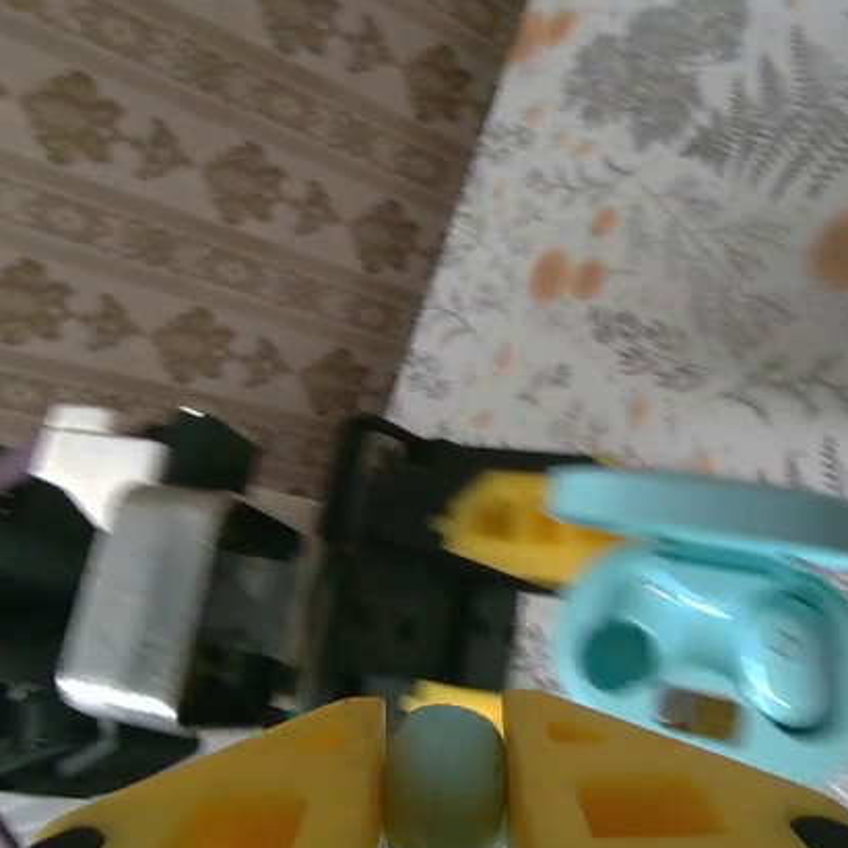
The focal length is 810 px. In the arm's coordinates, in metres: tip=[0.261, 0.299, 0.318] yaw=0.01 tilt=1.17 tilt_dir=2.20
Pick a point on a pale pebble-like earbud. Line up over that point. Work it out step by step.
Pale pebble-like earbud: at (446, 780)
Where the gripper would land: (816, 735)
Offset right in the picture ≈ 0.010 m, after correcting for the viewing angle (in raw pixels, the point is left of the landing spot)
Offset up in the picture ≈ -0.005 m
Picture right, in the arm's axes = (cos(yaw), sin(yaw)) = (cos(0.01), sin(0.01)) = (1.000, 0.010)
Picture up, in the arm's axes = (-sin(yaw), cos(yaw)) = (-0.010, 1.000)
Move = offset right × picture right + offset up × picture up = 0.010 × (1.000, 0.010) + (-0.005) × (-0.010, 1.000) = (0.010, -0.005) m
Target = tip + move = (0.261, 0.299) + (0.010, -0.005) = (0.271, 0.294) m
Distance to move = √(0.010² + (-0.005)²) = 0.011 m
Lined up before moving (within 0.02 m)? 0.011 < 0.02, so yes
